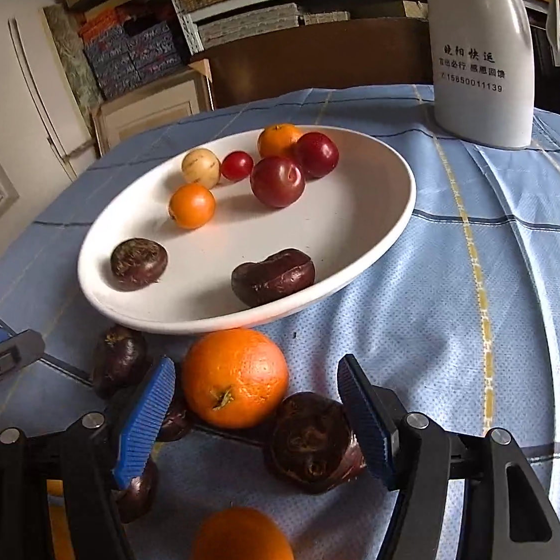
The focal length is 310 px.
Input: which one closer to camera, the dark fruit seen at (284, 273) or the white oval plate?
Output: The dark fruit
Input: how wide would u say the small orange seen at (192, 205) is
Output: About 3.5 cm
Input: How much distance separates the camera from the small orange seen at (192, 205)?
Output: About 22.3 cm
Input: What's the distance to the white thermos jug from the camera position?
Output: About 22.2 cm
